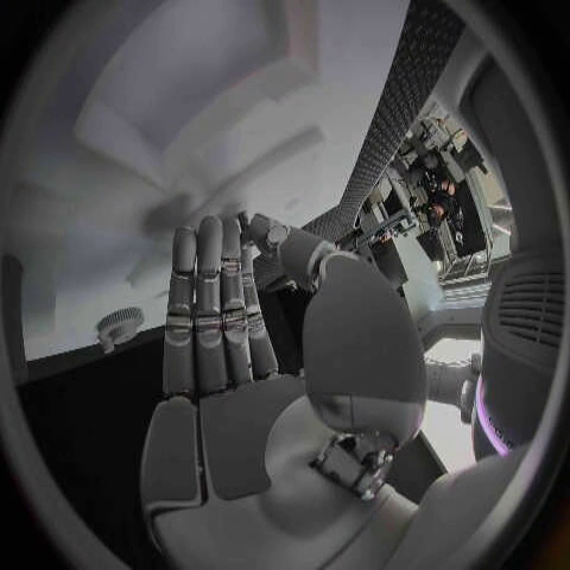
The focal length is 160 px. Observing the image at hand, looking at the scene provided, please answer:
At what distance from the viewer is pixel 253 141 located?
0.069 m

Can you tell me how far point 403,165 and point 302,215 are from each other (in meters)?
2.877

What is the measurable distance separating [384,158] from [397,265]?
3.793 feet

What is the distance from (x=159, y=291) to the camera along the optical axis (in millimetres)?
147

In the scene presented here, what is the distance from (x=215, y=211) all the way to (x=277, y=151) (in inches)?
2.03

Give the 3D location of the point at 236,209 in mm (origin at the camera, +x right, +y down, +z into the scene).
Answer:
(-33, -44, 110)

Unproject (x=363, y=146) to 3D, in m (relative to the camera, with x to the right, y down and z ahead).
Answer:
(0.082, -0.110, 0.124)

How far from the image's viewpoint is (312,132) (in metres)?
0.082

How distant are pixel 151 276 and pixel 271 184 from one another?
0.120 meters

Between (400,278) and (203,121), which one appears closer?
(203,121)

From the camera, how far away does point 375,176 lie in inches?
8.41

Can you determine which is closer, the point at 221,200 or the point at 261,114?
the point at 261,114

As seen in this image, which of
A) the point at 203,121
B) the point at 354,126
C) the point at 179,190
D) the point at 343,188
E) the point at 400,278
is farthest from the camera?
the point at 400,278

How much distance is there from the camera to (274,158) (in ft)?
0.283

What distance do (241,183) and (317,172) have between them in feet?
0.238

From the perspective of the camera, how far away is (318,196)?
0.171 metres

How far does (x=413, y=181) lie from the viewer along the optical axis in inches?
68.03

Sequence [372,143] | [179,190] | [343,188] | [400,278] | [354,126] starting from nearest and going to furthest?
[179,190], [354,126], [372,143], [343,188], [400,278]

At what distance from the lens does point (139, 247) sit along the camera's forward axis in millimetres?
79

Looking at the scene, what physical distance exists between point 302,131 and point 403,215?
1.295 meters

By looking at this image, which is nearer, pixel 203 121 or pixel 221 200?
pixel 203 121

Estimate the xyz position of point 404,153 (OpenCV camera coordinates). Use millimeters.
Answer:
(2025, -1727, 1818)

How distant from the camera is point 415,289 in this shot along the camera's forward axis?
8.246 ft
